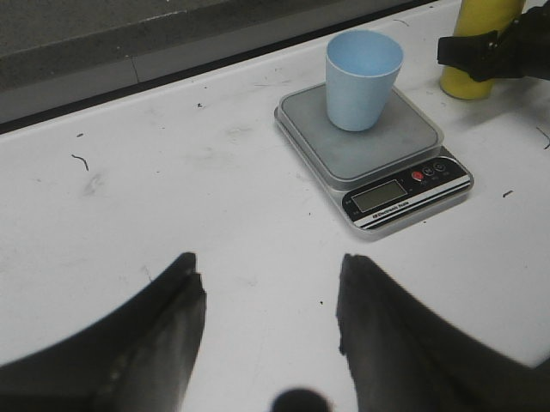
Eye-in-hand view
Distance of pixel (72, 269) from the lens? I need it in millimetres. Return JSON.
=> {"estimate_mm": 397}
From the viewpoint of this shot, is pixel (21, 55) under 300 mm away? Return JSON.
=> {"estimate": false}
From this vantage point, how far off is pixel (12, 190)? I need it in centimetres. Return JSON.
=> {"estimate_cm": 45.4}
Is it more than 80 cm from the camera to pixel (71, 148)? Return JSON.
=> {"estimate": false}
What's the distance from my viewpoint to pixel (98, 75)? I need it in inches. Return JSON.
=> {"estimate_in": 20.3}
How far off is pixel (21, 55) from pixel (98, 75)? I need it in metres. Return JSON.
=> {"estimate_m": 0.084}
